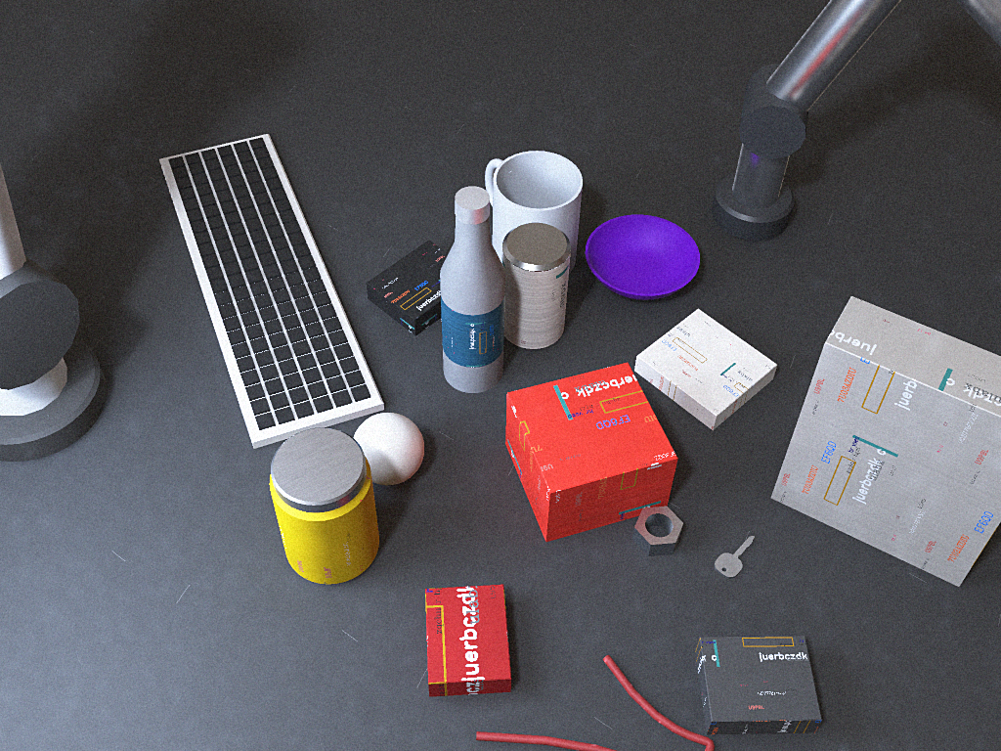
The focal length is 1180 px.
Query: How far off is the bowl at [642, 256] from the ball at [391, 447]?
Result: 396mm.
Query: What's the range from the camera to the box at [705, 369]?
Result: 1157mm.
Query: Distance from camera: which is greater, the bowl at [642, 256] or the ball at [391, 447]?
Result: The bowl.
